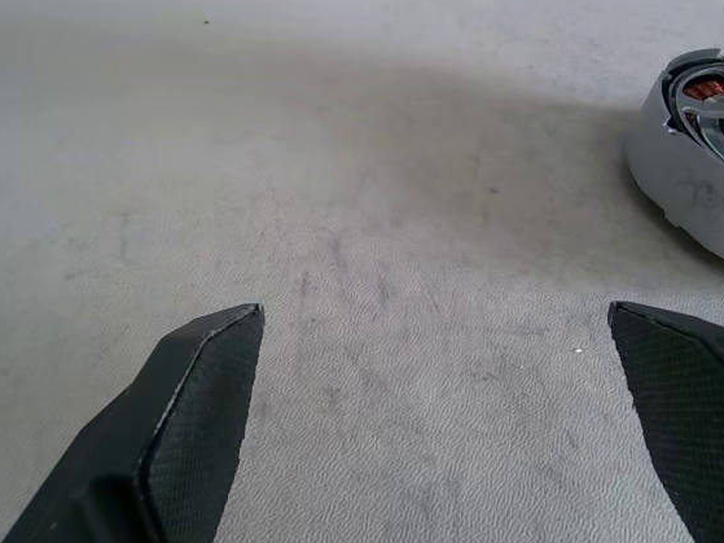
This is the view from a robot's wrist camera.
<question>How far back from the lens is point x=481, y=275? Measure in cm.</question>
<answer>Approximately 18.4 centimetres.</answer>
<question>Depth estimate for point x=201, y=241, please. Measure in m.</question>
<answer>Approximately 0.188 metres.</answer>
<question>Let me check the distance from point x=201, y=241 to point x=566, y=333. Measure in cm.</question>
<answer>Approximately 13.3 centimetres.</answer>
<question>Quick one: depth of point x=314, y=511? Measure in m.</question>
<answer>Approximately 0.133 metres.</answer>
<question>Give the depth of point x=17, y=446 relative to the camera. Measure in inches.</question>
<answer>Approximately 5.5 inches.</answer>
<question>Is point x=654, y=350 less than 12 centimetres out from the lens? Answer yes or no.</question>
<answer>Yes.</answer>
